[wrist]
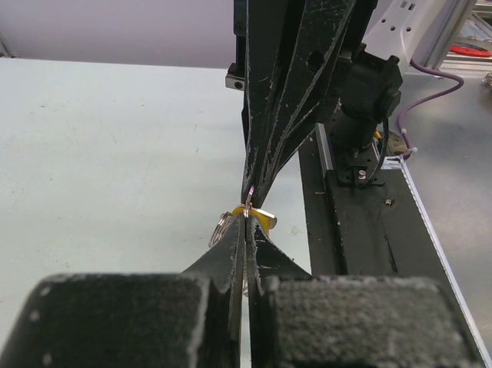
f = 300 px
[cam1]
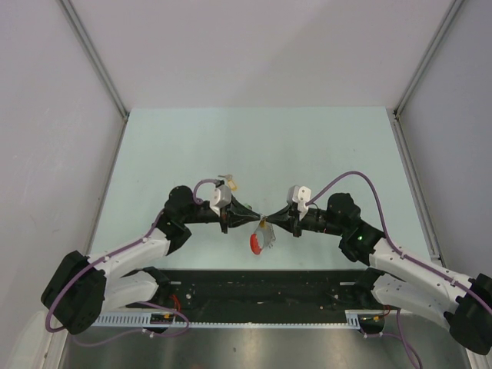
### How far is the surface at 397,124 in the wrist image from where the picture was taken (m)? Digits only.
0.547

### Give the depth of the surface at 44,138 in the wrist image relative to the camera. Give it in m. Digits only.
0.489

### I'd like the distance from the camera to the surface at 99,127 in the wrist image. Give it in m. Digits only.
0.513

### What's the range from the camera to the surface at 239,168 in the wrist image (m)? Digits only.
0.464

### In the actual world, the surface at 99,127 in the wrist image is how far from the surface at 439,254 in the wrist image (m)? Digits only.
0.550

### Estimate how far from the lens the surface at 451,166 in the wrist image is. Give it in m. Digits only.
0.485

